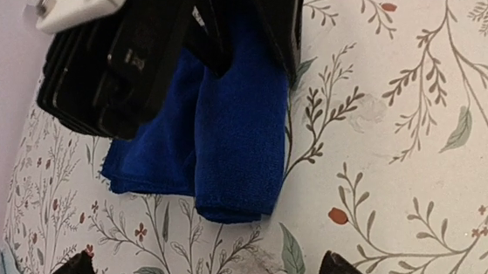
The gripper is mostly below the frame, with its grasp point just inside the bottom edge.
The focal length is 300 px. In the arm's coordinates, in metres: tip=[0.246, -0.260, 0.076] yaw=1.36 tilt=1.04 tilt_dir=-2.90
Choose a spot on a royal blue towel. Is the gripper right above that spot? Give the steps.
Royal blue towel: at (211, 147)
Going straight down, the gripper lands at: (287, 263)
Gap right in the image ≈ -0.015 m
Gap up in the image ≈ 0.057 m
Image right, in the arm's axes = (cos(yaw), sin(yaw)) = (cos(1.36), sin(1.36)) = (0.209, 0.978)
Image up, in the arm's axes = (-sin(yaw), cos(yaw)) = (-0.978, 0.209)
Move = gap right * image right + gap up * image up = -0.015 * (0.209, 0.978) + 0.057 * (-0.978, 0.209) = (-0.059, -0.003) m
New position = tip + move = (0.246, -0.260) + (-0.059, -0.003) = (0.187, -0.263) m
Distance to move = sqrt((-0.059)^2 + (-0.003)^2) = 0.059 m
Lined up (within 0.02 m)? 0.059 >= 0.02, so no
